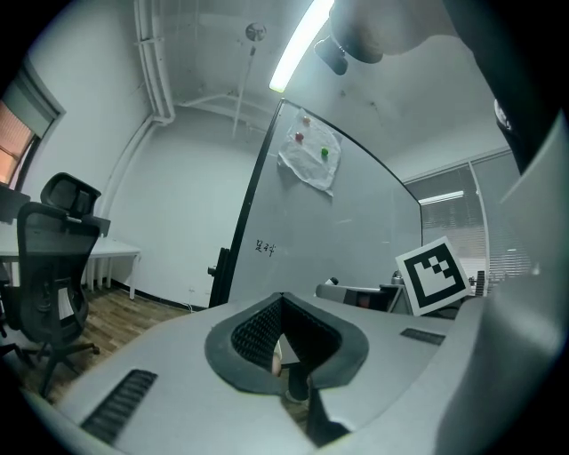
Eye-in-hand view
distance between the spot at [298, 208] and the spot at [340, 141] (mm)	371
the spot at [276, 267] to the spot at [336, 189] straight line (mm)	316
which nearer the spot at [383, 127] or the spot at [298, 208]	spot at [298, 208]
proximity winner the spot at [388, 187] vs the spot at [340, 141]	spot at [340, 141]
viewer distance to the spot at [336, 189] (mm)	421
